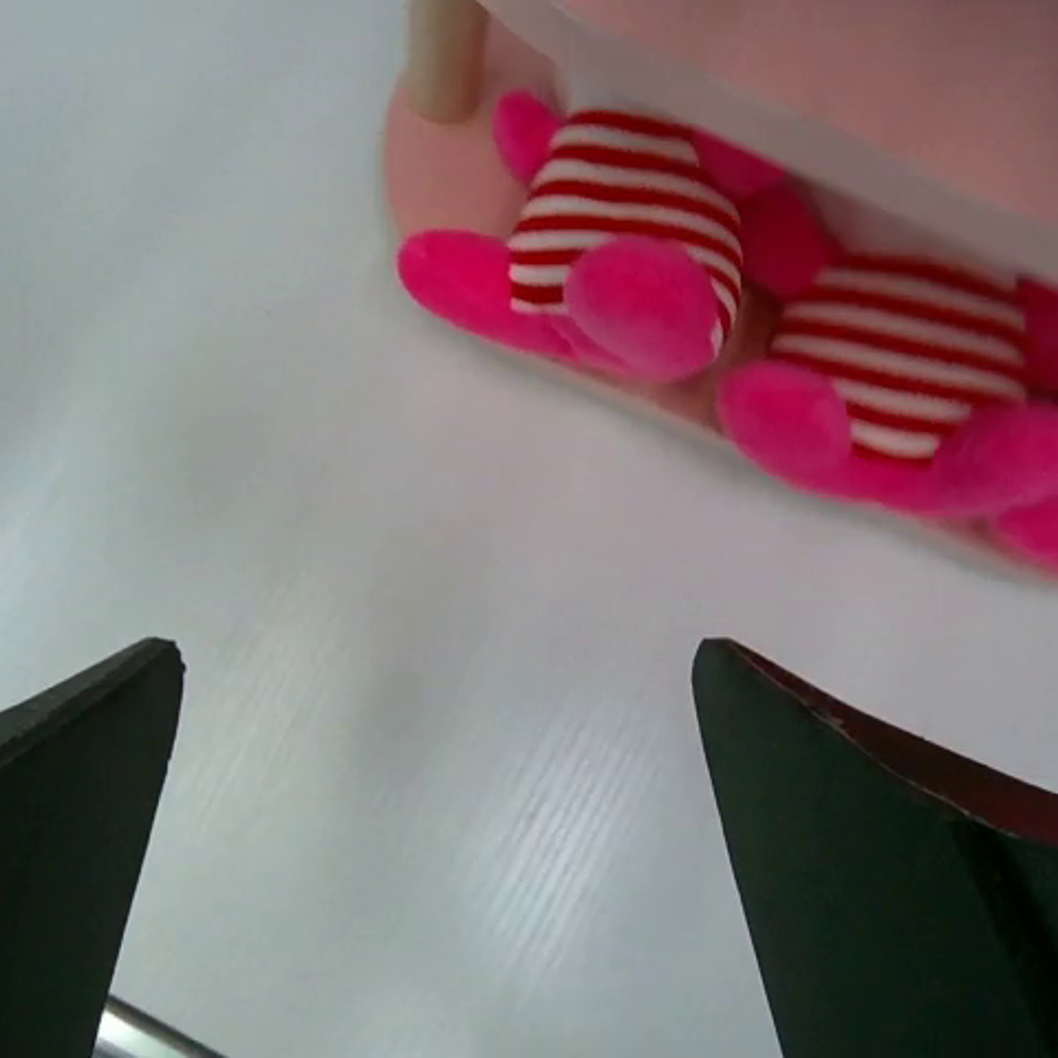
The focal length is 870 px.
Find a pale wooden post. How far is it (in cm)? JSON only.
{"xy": [430, 42], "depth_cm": 29.6}
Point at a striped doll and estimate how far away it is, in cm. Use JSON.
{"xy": [613, 276], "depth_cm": 26.3}
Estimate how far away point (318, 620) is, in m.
0.345
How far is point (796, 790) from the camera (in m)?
0.107
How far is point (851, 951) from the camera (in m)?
0.093
